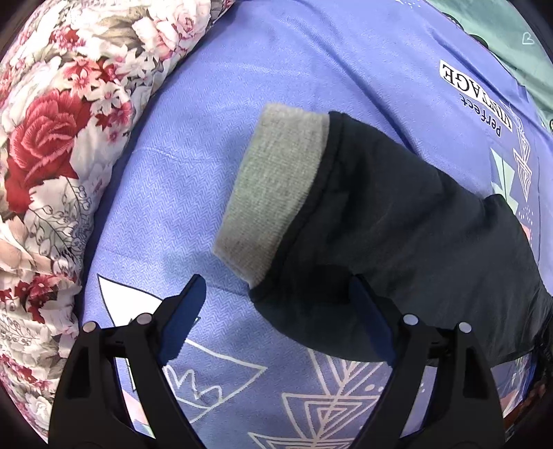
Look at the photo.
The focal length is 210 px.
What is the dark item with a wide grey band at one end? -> A piece of clothing
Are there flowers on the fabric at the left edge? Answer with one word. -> Yes
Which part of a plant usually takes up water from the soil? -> The roots
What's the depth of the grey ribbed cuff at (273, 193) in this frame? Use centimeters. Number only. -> 9.9
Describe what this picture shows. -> A dark garment with a grey band lies on a bluish-purple printed fabric, with a floral fabric along the left side and black gripper fingers at the bottom.
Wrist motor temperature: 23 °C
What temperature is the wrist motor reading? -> The wrist motor is reading 23 °C.
